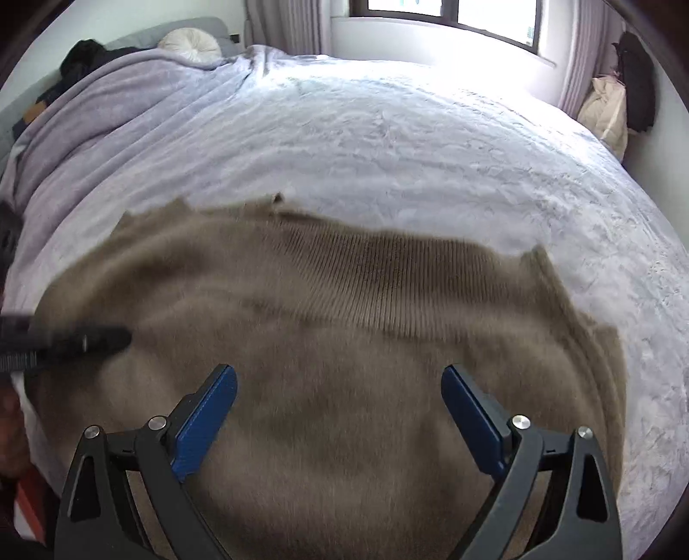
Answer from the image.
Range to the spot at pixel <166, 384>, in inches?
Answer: 4.8 in.
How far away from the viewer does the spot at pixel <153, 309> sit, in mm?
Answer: 149 mm.
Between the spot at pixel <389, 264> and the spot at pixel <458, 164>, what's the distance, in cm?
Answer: 18.9 cm.
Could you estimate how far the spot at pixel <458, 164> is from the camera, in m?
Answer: 0.250 m.
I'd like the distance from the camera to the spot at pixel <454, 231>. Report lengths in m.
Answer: 0.182 m.
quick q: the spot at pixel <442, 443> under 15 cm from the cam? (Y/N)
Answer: Y.
